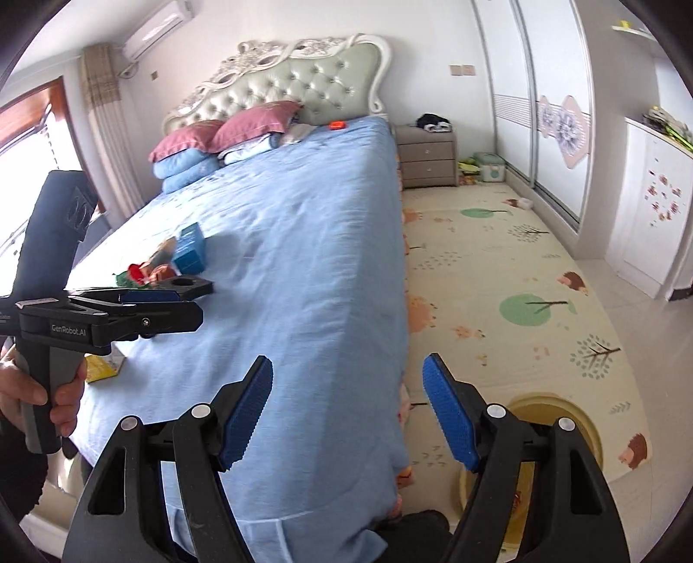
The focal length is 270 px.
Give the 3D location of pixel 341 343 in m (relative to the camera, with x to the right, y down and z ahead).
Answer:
(-0.003, 0.050, 0.252)

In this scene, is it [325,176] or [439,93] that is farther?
[439,93]

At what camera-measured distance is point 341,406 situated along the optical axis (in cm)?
20.7

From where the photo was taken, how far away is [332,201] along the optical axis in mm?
526

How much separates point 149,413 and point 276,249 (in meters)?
0.305

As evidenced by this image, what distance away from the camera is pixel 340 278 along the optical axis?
32.7cm

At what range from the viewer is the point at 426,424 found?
0.623 metres

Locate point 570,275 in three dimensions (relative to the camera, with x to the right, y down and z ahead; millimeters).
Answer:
(978, -68, 845)

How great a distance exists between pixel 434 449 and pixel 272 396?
0.555m

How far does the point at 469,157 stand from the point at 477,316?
63.19 inches

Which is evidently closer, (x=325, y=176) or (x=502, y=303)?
(x=325, y=176)

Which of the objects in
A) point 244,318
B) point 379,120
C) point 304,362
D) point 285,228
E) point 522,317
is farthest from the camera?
point 379,120

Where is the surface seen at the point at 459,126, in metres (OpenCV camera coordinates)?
(0.896, -1.290, 1.647)

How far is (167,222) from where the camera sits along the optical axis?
2.753 ft

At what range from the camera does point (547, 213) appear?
43.81 inches

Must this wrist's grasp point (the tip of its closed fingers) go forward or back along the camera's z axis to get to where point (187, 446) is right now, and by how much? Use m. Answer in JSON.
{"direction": "back", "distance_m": 0.073}

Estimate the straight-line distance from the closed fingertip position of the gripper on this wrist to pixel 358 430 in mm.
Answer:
110

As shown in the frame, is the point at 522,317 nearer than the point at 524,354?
No

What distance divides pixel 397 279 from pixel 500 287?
72.3 centimetres

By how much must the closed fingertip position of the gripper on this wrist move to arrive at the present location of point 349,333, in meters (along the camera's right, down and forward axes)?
(0.003, 0.005, 0.134)

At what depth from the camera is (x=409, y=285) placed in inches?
40.37

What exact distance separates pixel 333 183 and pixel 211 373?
0.517m

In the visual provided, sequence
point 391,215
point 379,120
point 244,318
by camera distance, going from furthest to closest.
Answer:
point 379,120 > point 391,215 > point 244,318

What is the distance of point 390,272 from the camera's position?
1.319ft

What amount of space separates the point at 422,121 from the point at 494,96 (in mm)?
668

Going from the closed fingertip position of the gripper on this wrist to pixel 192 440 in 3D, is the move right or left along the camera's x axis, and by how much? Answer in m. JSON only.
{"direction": "left", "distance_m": 0.045}

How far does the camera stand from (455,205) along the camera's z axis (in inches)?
57.01
